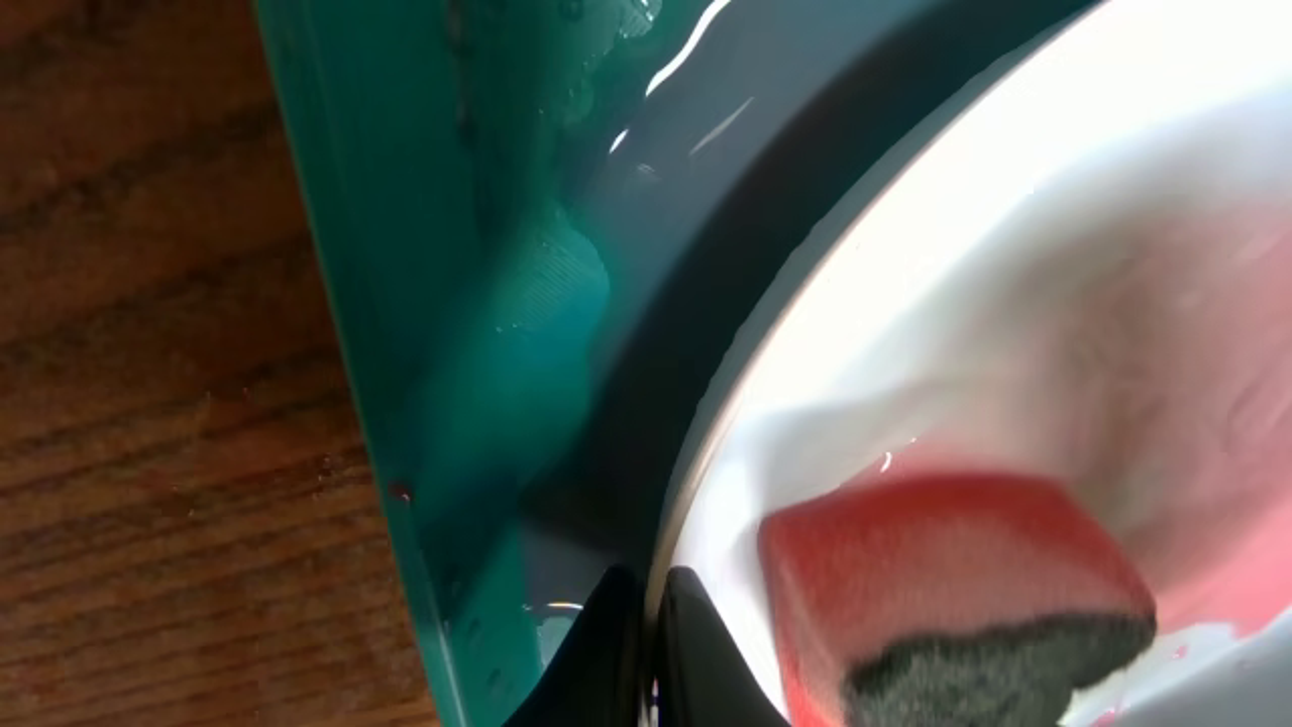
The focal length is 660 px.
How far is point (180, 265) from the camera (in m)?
0.074
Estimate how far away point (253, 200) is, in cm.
7.3
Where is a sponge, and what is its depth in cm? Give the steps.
Position in the image: (949, 586)
Opposite edges: (770, 600), (1151, 600)
Span in pixels = 1151 - 770 = 381 px
Real span ≈ 5.6 cm
Distance from the camera = focal length * real span / span in pixels = 660 * 5.6 / 381 = 9.7 cm
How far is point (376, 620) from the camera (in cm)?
10.4
